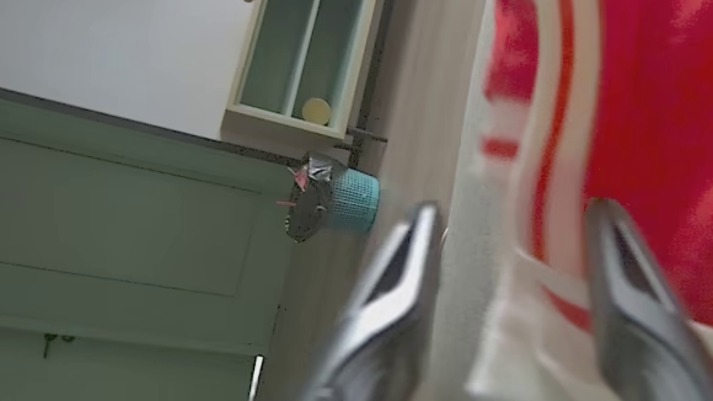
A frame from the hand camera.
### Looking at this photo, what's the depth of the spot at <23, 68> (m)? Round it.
About 2.3 metres.

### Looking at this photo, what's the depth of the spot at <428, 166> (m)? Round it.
About 1.7 metres.

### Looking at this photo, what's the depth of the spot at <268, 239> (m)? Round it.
About 2.9 metres.

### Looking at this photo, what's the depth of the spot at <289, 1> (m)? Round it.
About 2.2 metres.

